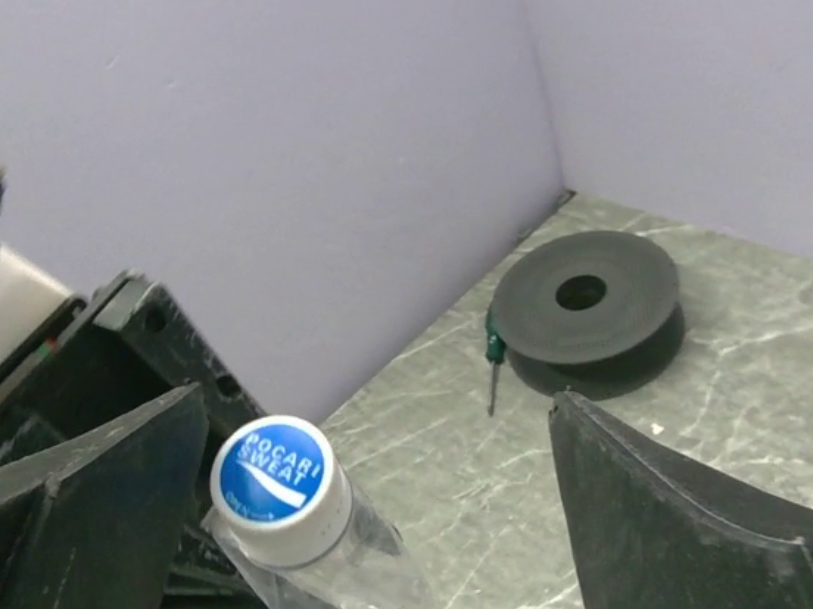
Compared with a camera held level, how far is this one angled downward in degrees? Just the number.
39
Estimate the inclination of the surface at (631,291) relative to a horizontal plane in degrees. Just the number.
1
